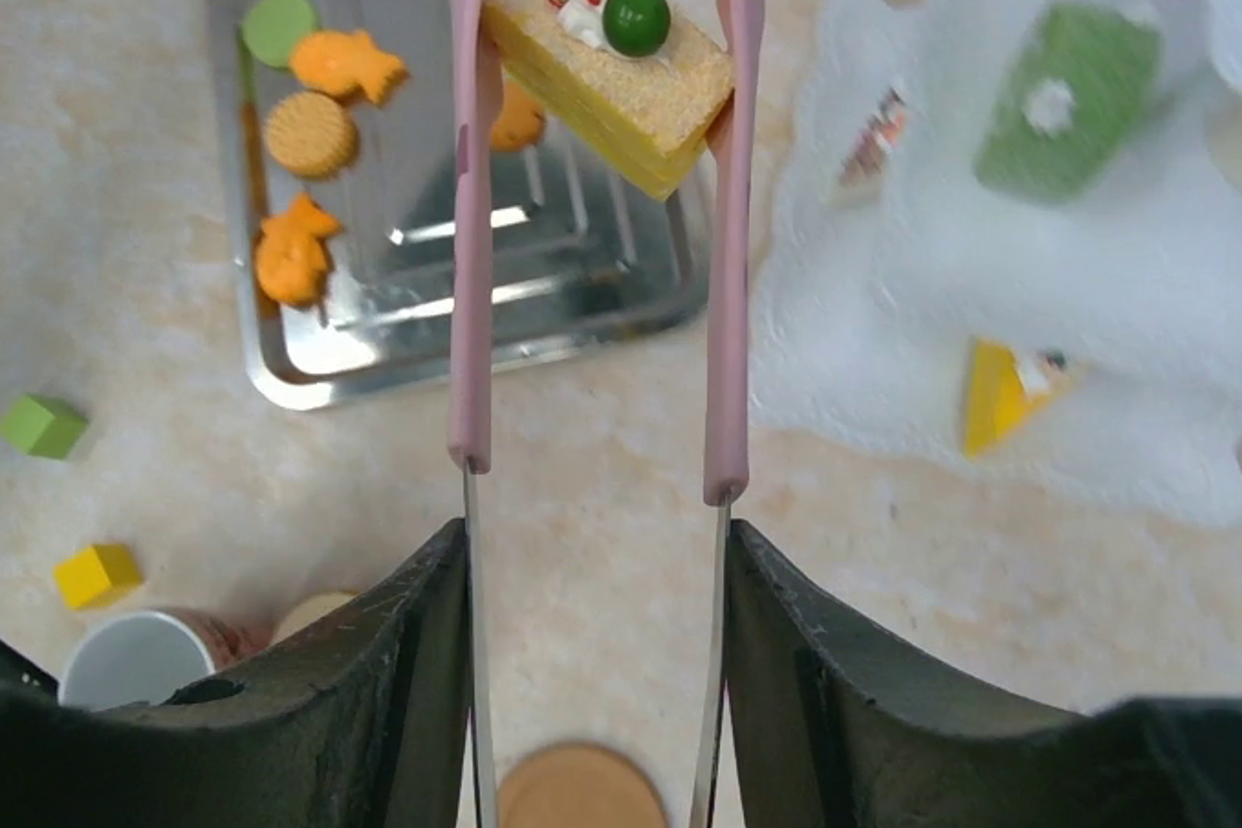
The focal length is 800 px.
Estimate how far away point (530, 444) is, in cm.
42.0
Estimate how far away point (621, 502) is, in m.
0.412
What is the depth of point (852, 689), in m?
0.072
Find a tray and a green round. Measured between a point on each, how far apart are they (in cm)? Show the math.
Tray: pixel (599, 250), depth ≈ 43.4 cm
Green round: pixel (638, 17), depth ≈ 16.3 cm
Difference across the image ≈ 1.9 cm
Depth difference = 43.4 - 16.3 = 27.1 cm
Distance = √(difference across the image² + depth difference²) = √(1.9² + 27.1²) = 27.2 cm
